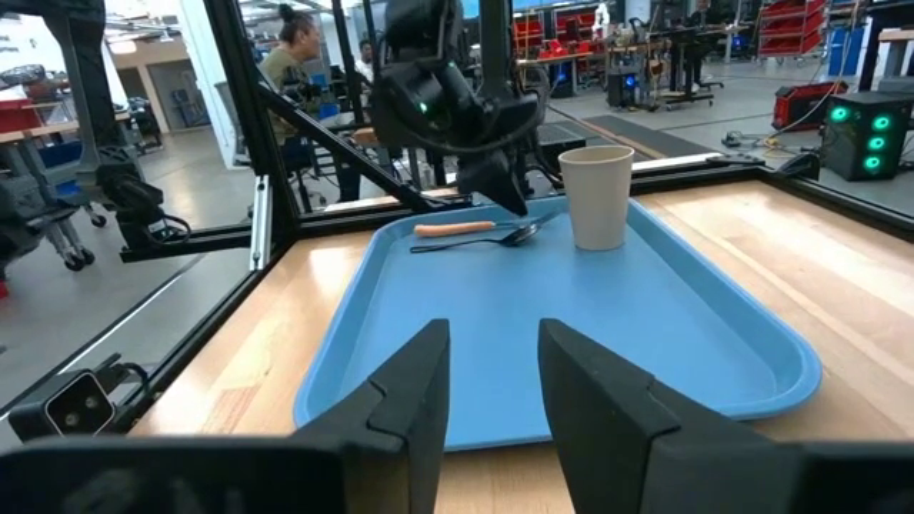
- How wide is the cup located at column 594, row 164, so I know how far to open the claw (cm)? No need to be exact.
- Looks like 6 centimetres.
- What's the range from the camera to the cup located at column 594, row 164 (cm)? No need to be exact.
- About 48 centimetres from the camera.
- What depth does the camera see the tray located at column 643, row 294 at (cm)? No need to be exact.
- 42 centimetres, roughly.
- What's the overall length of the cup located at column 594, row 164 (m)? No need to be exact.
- Around 0.11 metres long.
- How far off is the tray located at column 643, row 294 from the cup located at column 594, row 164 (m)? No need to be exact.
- Around 0.14 metres.
